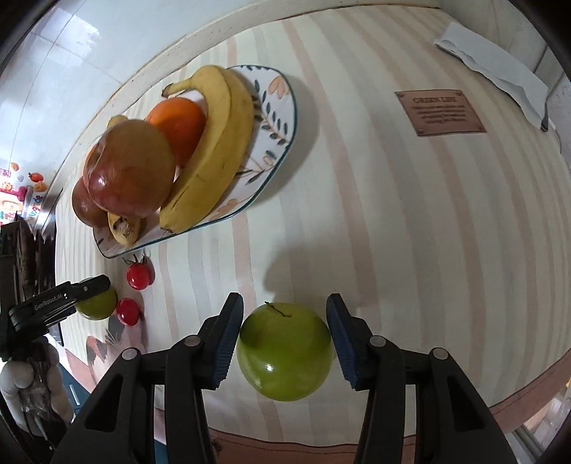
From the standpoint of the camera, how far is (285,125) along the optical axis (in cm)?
13.6

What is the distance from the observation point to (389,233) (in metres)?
0.130

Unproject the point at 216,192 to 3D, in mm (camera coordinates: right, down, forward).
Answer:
(-46, -34, 143)

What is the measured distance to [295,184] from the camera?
0.154m

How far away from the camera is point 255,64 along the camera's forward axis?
187mm

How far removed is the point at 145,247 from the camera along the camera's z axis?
0.197 meters

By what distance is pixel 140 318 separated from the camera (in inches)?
7.67

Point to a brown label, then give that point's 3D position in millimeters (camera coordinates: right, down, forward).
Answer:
(440, 112), at (128, -106, 122)

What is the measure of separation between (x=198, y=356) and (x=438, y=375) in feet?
0.277

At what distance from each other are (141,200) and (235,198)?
64mm

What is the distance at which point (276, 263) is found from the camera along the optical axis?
0.152m

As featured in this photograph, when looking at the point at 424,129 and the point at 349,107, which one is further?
the point at 349,107

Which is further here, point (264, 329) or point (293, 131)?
point (293, 131)

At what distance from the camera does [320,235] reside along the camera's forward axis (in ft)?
0.474

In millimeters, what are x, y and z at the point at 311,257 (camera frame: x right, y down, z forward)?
(18, 10, 145)

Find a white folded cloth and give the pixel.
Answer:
(496, 74)

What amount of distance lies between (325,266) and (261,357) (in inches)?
2.89

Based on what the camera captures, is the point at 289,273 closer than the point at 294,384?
No

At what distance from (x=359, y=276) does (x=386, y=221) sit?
40 millimetres
